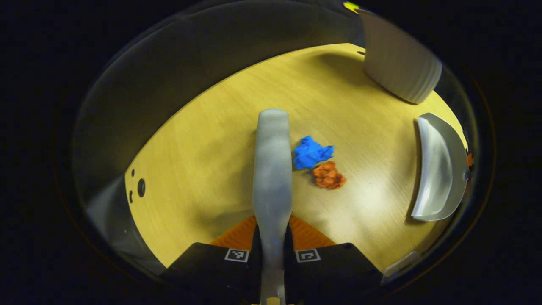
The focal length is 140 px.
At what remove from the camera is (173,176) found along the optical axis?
0.19 meters

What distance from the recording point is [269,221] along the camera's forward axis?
0.322 ft

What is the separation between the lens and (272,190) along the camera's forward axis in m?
0.11

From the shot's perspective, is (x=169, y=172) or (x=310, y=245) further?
(x=169, y=172)

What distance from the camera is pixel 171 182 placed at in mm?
183

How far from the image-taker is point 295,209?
5.57 inches

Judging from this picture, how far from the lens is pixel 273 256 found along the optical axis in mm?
83

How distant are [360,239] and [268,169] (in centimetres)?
15.8

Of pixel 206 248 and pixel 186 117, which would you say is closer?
pixel 206 248

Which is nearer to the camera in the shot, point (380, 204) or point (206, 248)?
point (206, 248)

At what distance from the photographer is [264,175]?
114 mm

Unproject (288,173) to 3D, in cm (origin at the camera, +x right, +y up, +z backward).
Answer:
(1.6, -1.9, -11.8)

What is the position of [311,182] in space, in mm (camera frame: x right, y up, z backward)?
(47, -37, -149)

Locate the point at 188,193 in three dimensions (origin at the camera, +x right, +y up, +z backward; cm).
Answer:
(-12.4, -6.7, -17.0)

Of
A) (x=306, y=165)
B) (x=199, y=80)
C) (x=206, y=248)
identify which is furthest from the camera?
(x=199, y=80)

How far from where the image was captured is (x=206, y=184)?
0.558ft

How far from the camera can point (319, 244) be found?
77 millimetres

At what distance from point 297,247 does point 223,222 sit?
11.0cm

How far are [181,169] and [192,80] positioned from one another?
0.650ft

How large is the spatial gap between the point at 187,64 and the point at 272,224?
0.30m

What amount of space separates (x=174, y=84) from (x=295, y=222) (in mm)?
317

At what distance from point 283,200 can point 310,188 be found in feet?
0.18

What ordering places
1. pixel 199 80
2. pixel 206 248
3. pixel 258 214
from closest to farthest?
pixel 206 248 → pixel 258 214 → pixel 199 80
